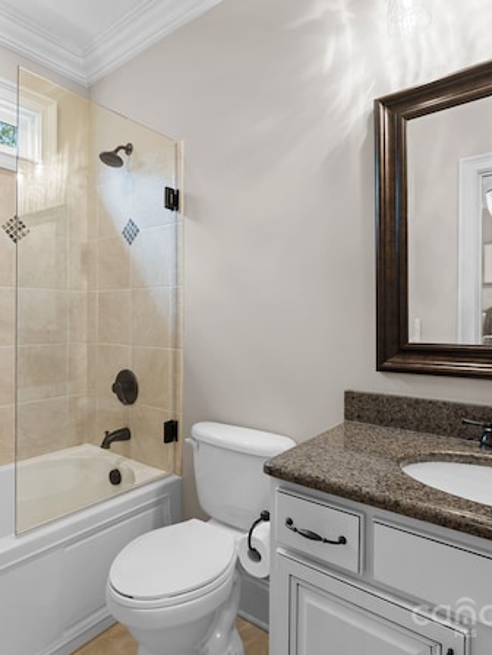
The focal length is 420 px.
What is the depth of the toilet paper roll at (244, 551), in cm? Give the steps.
Edges: (259, 522), (259, 578)
Physical size ≈ 18.4 cm
Size in pixels = 578 - 522 = 56 px
Distance = focal length * physical size / size in pixels = 420 * 18.4 / 56 = 138.0 cm
